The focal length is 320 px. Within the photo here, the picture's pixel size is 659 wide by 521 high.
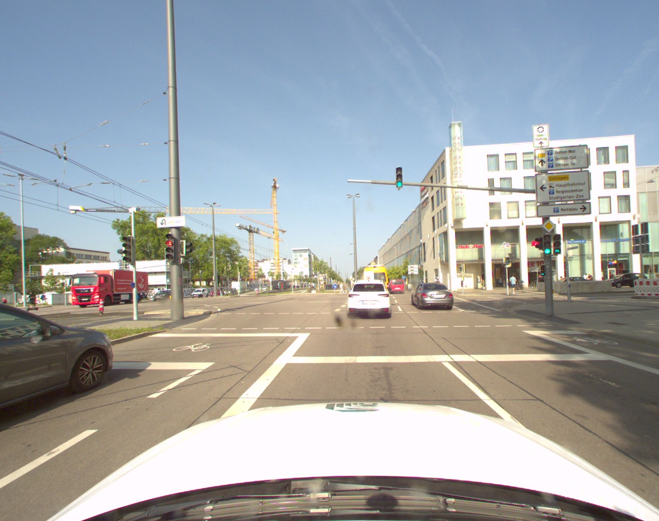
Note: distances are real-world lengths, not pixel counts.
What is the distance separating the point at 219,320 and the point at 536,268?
5294 centimetres

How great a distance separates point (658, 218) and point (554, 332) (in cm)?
5750

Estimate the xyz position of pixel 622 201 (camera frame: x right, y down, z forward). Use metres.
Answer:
(42.07, -8.37, 44.02)

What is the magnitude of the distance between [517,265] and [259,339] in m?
55.9

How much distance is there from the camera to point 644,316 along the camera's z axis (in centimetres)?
1036

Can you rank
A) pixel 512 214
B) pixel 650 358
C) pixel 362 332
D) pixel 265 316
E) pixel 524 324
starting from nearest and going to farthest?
pixel 650 358, pixel 362 332, pixel 524 324, pixel 265 316, pixel 512 214

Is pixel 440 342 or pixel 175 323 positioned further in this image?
pixel 175 323

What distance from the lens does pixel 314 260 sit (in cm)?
5473

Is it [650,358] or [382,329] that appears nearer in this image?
[650,358]

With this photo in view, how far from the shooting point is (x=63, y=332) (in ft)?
14.2

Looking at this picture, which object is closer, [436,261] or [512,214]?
[512,214]

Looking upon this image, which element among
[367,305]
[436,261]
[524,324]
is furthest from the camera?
[436,261]

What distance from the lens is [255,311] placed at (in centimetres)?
1667

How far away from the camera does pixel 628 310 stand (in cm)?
1195

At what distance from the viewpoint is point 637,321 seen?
9.53 meters

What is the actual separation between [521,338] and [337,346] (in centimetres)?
482

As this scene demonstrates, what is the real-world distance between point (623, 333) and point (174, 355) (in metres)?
10.9

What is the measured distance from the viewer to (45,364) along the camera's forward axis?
4151mm

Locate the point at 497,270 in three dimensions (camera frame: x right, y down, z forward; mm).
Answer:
(30056, 1740, 55140)

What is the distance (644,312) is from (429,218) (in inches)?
1905

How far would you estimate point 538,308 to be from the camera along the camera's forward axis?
600 inches

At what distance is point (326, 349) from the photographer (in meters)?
7.31

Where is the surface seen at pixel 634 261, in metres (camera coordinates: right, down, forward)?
(43.38, 0.11, 43.02)
